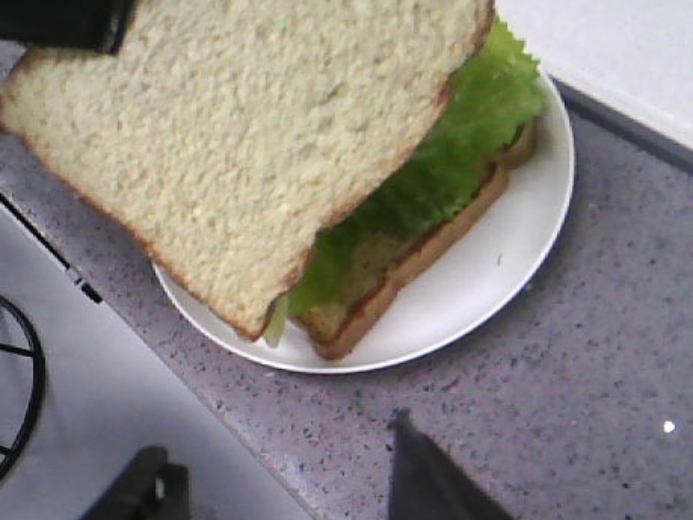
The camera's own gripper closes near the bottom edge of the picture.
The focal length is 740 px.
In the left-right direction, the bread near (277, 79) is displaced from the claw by 0.2 cm left.
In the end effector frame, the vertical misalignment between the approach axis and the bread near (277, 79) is 5.3 cm up.
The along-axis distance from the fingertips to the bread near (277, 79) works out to 12.6 cm.
